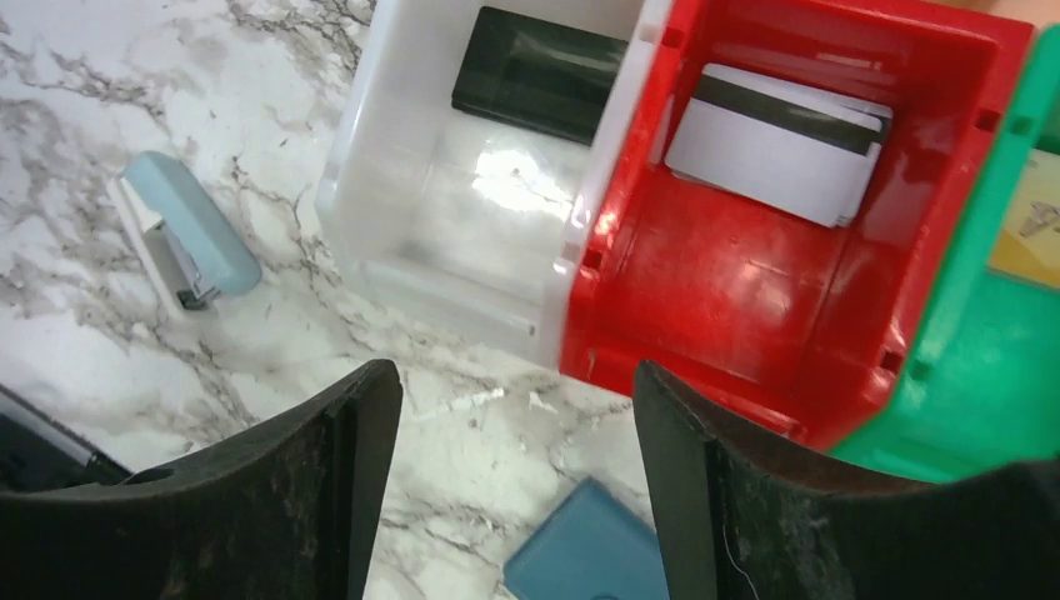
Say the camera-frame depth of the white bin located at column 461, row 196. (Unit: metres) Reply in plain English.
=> The white bin located at column 461, row 196 is at a depth of 0.306 metres.
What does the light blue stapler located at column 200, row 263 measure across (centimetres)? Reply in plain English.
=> The breadth of the light blue stapler located at column 200, row 263 is about 5.1 centimetres.
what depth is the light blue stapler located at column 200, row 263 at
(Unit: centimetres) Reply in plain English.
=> From where the picture was taken, the light blue stapler located at column 200, row 263 is about 31.0 centimetres away.
